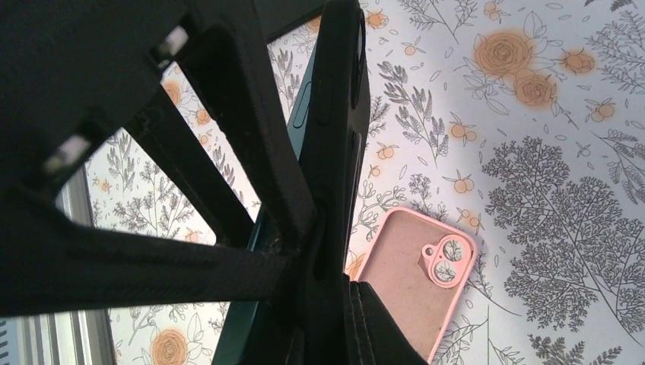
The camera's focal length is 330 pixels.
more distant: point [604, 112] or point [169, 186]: point [169, 186]
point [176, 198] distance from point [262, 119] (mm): 306
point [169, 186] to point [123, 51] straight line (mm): 329
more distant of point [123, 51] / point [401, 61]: point [401, 61]
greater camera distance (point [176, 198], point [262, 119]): point [176, 198]
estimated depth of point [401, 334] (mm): 64
